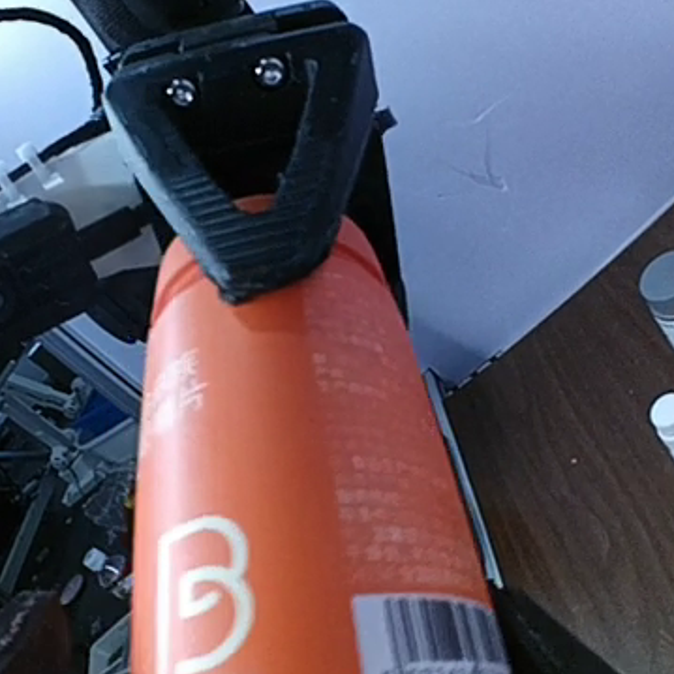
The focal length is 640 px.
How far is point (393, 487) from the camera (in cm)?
7.7
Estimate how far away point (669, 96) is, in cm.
61.9
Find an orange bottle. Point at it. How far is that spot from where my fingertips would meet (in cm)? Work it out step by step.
Where the fingertips would meet: at (267, 628), depth ≈ 9.2 cm
Orange bottle: at (312, 603), depth ≈ 6.3 cm
Ahead = object depth − fingertip depth = 6.3 − 9.2 = -2.9 cm
Right of the fingertips ≈ 0.4 cm
Down from the fingertips ≈ -2.0 cm
Straight-line distance = √(ahead² + right² + down²) = √((-2.9)² + 0.4² + (-2.0)²) = 3.5 cm
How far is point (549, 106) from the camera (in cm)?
63.9
